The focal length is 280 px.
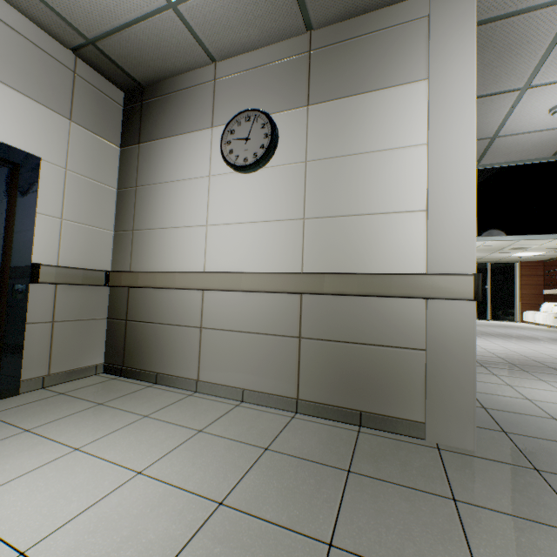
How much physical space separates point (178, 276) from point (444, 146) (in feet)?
8.16

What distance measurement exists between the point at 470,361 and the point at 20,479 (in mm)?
2622

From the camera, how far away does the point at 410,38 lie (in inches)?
84.6

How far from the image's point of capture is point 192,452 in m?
1.66

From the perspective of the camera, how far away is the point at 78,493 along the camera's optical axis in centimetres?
129

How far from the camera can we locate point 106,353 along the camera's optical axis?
315 cm

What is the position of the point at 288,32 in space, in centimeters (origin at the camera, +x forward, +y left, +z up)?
(248, -9, 219)

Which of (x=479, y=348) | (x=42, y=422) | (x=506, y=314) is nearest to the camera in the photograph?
(x=42, y=422)

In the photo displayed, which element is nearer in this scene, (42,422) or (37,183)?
(42,422)

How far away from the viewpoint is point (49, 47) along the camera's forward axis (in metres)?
2.61

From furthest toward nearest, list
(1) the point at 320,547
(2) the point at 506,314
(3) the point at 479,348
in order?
(2) the point at 506,314 → (3) the point at 479,348 → (1) the point at 320,547

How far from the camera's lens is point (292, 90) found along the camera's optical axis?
2.50 metres

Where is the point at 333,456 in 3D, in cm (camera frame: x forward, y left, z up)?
(168, -33, -107)

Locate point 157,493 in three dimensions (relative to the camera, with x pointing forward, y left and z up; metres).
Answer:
(1.32, 0.57, -1.01)

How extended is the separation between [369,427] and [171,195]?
2.82 meters

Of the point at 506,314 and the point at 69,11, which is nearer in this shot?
the point at 69,11

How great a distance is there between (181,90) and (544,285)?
62.3 ft

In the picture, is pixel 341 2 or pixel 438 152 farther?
pixel 341 2

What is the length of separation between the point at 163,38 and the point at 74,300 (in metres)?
2.67

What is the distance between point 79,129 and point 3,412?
2657mm

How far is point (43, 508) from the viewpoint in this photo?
1.20 meters

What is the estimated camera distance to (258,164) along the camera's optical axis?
250 centimetres

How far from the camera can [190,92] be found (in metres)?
2.95
